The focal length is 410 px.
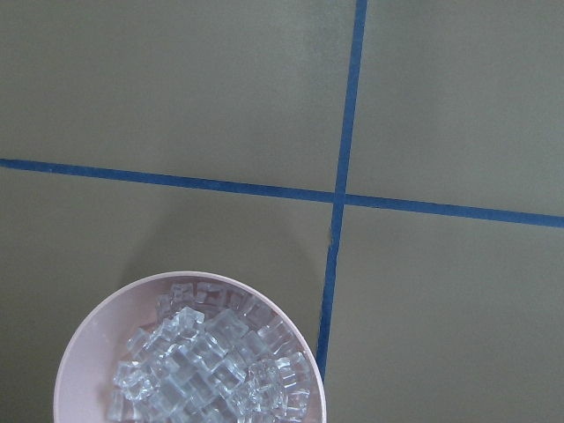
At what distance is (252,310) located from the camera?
334mm

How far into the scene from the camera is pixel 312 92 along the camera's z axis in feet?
1.288

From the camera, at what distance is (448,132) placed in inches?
15.00

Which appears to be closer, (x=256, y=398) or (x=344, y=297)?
(x=256, y=398)

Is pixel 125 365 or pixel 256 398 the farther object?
pixel 125 365

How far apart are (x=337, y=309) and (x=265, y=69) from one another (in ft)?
0.792

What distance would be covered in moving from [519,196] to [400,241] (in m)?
0.115

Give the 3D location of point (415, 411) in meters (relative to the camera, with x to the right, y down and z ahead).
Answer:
(0.122, 0.185, 0.375)

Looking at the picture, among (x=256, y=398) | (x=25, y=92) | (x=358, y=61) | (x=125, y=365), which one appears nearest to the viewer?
(x=256, y=398)

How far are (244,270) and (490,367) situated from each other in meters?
0.242

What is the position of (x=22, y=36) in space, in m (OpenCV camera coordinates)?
(-0.269, -0.179, 0.419)

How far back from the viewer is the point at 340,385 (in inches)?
14.98

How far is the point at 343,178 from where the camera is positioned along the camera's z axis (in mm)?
387

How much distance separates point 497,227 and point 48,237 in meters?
0.434

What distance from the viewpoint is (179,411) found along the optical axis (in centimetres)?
33.4

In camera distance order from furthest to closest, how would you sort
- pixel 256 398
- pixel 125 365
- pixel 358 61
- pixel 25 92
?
pixel 25 92 > pixel 358 61 > pixel 125 365 > pixel 256 398

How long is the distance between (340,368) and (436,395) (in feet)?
0.296

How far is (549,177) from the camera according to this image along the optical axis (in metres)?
0.373

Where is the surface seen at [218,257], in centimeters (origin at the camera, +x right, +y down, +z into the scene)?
(-6.3, 4.6, 39.4)

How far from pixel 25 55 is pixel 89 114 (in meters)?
0.095

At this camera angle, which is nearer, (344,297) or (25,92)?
(344,297)

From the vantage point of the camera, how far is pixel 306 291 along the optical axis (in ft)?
1.266

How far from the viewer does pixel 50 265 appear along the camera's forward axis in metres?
0.407
